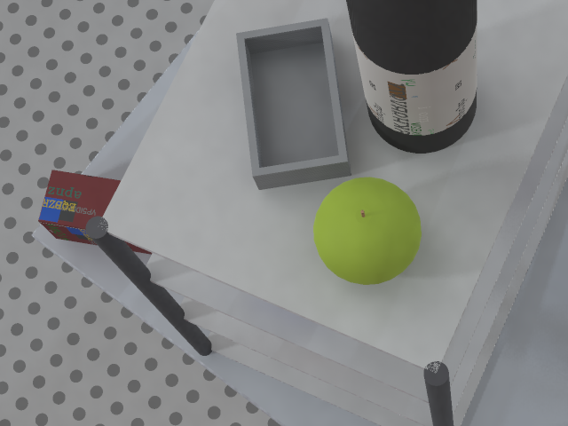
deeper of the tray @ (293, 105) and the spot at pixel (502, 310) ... the spot at pixel (502, 310)
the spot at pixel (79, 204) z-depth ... 1.51m
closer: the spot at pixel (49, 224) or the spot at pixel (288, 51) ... the spot at pixel (288, 51)
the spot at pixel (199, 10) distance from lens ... 2.57m
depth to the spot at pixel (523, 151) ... 1.05m
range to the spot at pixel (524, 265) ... 1.48m
